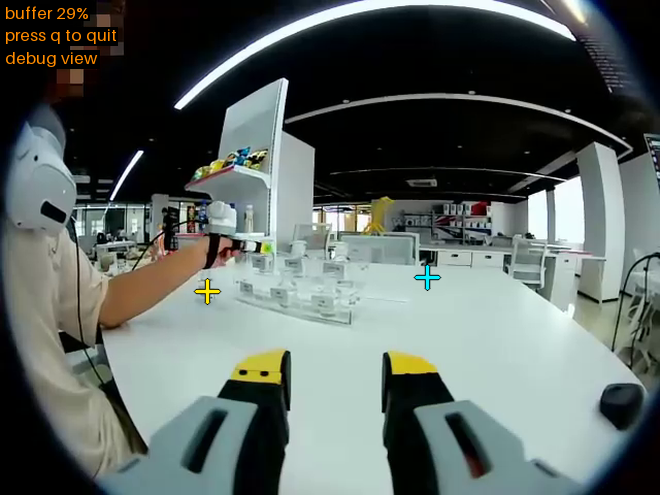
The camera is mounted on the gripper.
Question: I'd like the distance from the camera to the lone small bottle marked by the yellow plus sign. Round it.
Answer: Estimated at 0.50 m.

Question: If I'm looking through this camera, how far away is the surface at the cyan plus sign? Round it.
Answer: Depth: 0.83 m.

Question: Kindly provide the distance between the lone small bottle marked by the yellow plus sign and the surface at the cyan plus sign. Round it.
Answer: I get 0.78 m.

